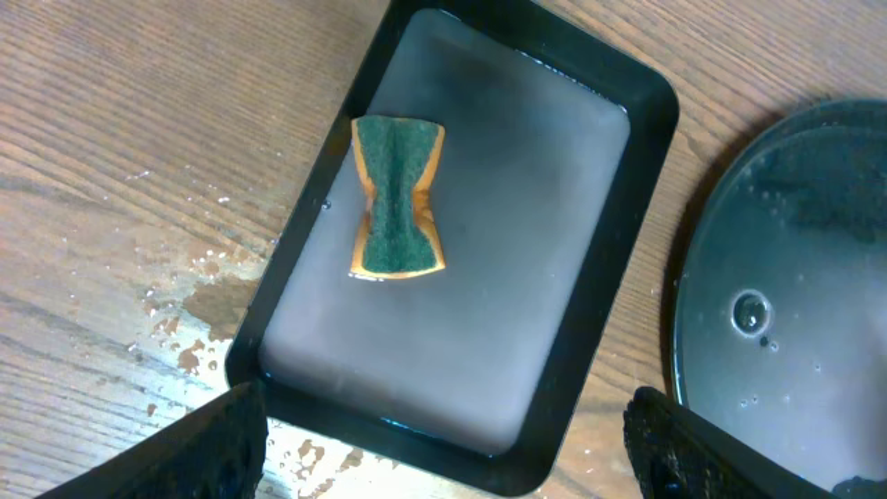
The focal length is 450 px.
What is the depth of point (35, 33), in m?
0.243
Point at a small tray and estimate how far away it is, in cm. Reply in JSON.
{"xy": [556, 277], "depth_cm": 29.8}
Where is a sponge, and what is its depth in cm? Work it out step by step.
Pixel: (398, 198)
Endpoints: (397, 118), (397, 279)
Apparent span = 279 - 118 = 161 px
Physical span ≈ 9.0 cm
Distance = focal length · physical span / apparent span = 450 · 9.0 / 161 = 25.2 cm
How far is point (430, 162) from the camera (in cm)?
25.7
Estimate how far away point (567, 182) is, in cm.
30.2
